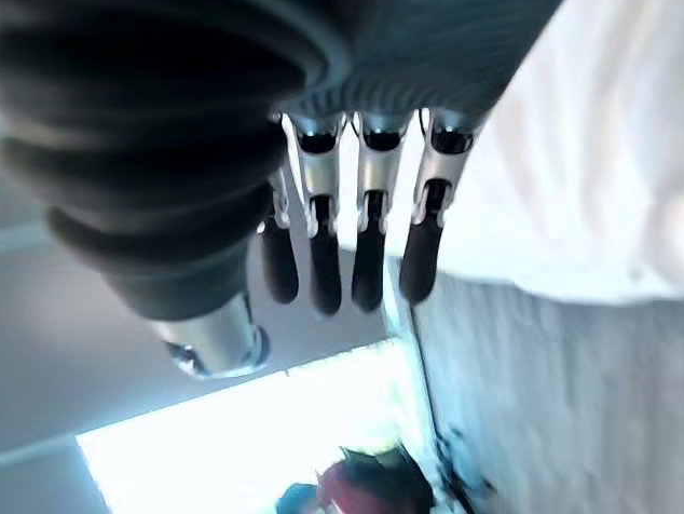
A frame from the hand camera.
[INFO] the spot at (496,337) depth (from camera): 50.4 in
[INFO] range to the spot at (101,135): 2.2 in
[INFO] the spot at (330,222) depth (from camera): 5.8 in
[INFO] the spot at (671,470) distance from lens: 30.6 in
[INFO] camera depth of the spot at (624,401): 33.9 in
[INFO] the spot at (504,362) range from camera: 50.1 in
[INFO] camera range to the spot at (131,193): 2.6 in
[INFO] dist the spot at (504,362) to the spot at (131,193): 56.0 in
